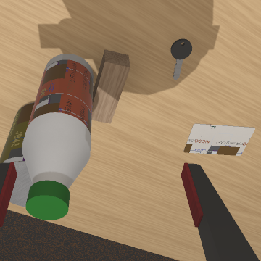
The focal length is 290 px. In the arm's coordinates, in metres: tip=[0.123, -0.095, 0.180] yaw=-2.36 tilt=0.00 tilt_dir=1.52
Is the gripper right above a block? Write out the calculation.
Block: pixel (109, 85)
Going straight down, the gripper lands at: (100, 20)
Gap right in the image ~ 0.011 m
Gap up in the image ~ -0.060 m
Image right, in the arm's axes = (cos(yaw), sin(yaw)) = (cos(-2.36), sin(-2.36)) = (-0.710, -0.704)
Image up, in the arm's axes = (-sin(yaw), cos(yaw)) = (0.704, -0.710)
Move = gap right * image right + gap up * image up = 0.011 * (-0.710, -0.704) + (-0.060) * (0.704, -0.710) = (-0.050, 0.035) m
Target = tip + move = (0.123, -0.095) + (-0.050, 0.035) = (0.073, -0.060) m
Length of the move = sqrt((-0.050)**2 + 0.035**2) = 0.061 m
Lined up (within 0.02 m)? 0.061 >= 0.02, so no
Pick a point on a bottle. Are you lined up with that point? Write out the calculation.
Bottle: pixel (58, 135)
Going straight down, the gripper lands at: (100, 20)
Gap right in the image ~ -0.032 m
Gap up in the image ~ -0.040 m
Image right, in the arm's axes = (cos(yaw), sin(yaw)) = (cos(-2.36), sin(-2.36)) = (-0.710, -0.704)
Image up, in the arm's axes = (-sin(yaw), cos(yaw)) = (0.704, -0.710)
Move = gap right * image right + gap up * image up = -0.032 * (-0.710, -0.704) + (-0.040) * (0.704, -0.710) = (-0.005, 0.051) m
Target = tip + move = (0.123, -0.095) + (-0.005, 0.051) = (0.118, -0.044) m
Length of the move = sqrt((-0.005)**2 + 0.051**2) = 0.051 m
Lined up (within 0.02 m)? 0.051 >= 0.02, so no
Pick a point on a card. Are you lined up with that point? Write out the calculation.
Card: pixel (218, 139)
Going straight down, the gripper lands at: (100, 20)
Gap right in the image ~ 0.166 m
Gap up in the image ~ -0.165 m
Image right, in the arm's axes = (cos(yaw), sin(yaw)) = (cos(-2.36), sin(-2.36)) = (-0.710, -0.704)
Image up, in the arm's axes = (-sin(yaw), cos(yaw)) = (0.704, -0.710)
Move = gap right * image right + gap up * image up = 0.166 * (-0.710, -0.704) + (-0.165) * (0.704, -0.710) = (-0.234, 0.000) m
Target = tip + move = (0.123, -0.095) + (-0.234, 0.000) = (-0.111, -0.095) m
Length of the move = sqrt((-0.234)**2 + 0.000**2) = 0.234 m
Lined up (within 0.02 m)? 0.234 >= 0.02, so no
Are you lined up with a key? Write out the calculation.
Key: pixel (180, 54)
Going straight down, the gripper lands at: (100, 20)
Gap right in the image ~ 0.089 m
Gap up in the image ~ -0.036 m
Image right, in the arm's axes = (cos(yaw), sin(yaw)) = (cos(-2.36), sin(-2.36)) = (-0.710, -0.704)
Image up, in the arm's axes = (-sin(yaw), cos(yaw)) = (0.704, -0.710)
Move = gap right * image right + gap up * image up = 0.089 * (-0.710, -0.704) + (-0.036) * (0.704, -0.710) = (-0.089, -0.037) m
Target = tip + move = (0.123, -0.095) + (-0.089, -0.037) = (0.034, -0.132) m
Length of the move = sqrt((-0.089)**2 + (-0.037)**2) = 0.096 m
Lined up (within 0.02 m)? 0.096 >= 0.02, so no
